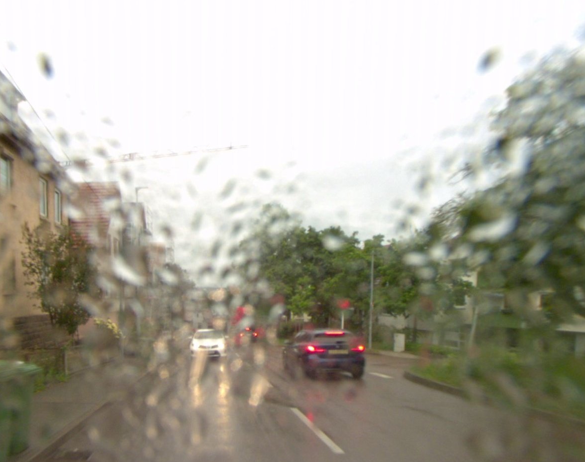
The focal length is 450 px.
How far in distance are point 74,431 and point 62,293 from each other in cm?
827

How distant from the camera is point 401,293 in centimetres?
3121

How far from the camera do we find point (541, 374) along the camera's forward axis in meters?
10.9

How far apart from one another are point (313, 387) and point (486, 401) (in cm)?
397

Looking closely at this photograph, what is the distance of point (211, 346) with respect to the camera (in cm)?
1993

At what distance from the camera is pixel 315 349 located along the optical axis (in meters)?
11.5

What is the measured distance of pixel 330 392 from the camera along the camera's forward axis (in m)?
10.5

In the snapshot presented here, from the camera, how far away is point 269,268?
149 ft

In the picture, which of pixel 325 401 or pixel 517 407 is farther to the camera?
pixel 325 401

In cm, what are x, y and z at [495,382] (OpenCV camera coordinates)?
(429, 330, 1028)

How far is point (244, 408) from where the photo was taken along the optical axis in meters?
8.26

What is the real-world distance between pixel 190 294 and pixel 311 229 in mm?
34610

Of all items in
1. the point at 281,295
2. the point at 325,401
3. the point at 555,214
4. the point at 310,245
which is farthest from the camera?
the point at 310,245

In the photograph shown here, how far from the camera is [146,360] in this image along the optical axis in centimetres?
1505

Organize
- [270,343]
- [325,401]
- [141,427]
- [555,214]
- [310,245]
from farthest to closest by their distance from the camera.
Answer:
1. [310,245]
2. [270,343]
3. [555,214]
4. [325,401]
5. [141,427]

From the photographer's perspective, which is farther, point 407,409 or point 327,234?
point 327,234

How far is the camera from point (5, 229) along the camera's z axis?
1253 cm

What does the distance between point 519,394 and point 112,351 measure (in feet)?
44.1

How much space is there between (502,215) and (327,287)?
1342 inches

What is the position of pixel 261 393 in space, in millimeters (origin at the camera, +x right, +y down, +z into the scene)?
(-721, 3756, 10163)

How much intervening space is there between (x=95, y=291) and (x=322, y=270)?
34381 mm

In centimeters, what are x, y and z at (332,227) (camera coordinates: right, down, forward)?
(367, -10, 4912)

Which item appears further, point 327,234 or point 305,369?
point 327,234
